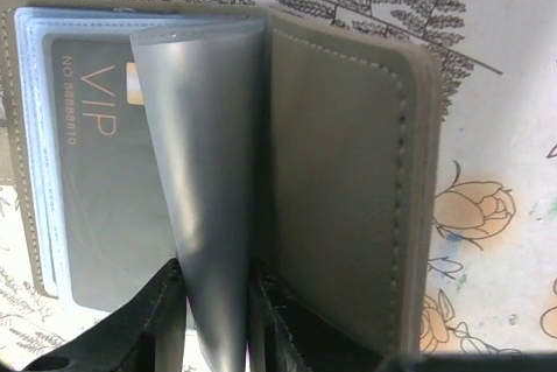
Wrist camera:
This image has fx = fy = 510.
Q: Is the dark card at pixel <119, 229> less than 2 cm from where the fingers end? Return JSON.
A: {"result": false}
